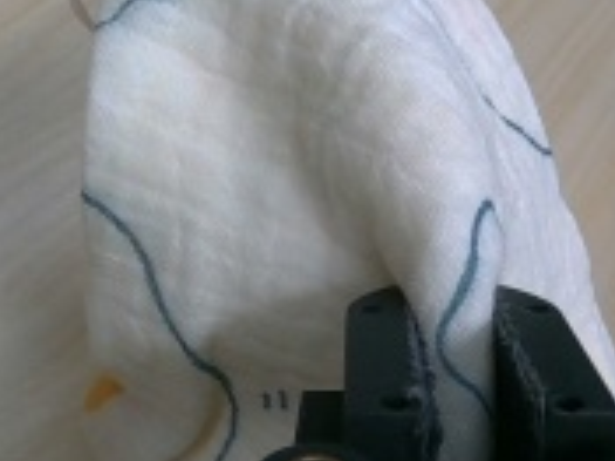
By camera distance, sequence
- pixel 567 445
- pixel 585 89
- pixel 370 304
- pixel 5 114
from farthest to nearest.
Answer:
pixel 585 89
pixel 5 114
pixel 370 304
pixel 567 445

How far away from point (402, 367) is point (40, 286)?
12.1cm

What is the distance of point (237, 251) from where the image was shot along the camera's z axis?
0.113 metres

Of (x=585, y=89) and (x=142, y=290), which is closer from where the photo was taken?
(x=142, y=290)

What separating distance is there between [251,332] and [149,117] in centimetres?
3.4

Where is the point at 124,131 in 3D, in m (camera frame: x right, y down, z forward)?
(-0.026, -0.014, 0.113)

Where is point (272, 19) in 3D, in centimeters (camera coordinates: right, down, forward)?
(-0.5, -2.9, 11.1)

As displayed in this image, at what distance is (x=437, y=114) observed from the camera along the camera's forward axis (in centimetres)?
9.6

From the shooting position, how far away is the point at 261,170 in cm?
11.3

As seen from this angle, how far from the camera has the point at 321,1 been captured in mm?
106

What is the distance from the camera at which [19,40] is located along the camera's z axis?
21.1 cm

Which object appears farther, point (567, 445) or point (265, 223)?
point (265, 223)

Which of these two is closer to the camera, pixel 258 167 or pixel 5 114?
pixel 258 167

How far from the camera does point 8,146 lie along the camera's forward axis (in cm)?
19.5

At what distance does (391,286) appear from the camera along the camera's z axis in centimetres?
10.5

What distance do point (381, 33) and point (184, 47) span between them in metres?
0.032

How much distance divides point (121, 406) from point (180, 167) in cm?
4.8

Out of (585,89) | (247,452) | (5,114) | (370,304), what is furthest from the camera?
(585,89)

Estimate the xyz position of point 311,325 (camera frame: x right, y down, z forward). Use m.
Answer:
(0.001, 0.014, 0.113)

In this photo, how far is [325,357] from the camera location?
0.374 ft

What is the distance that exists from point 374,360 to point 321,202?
0.030 metres

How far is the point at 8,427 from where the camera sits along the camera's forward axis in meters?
0.163
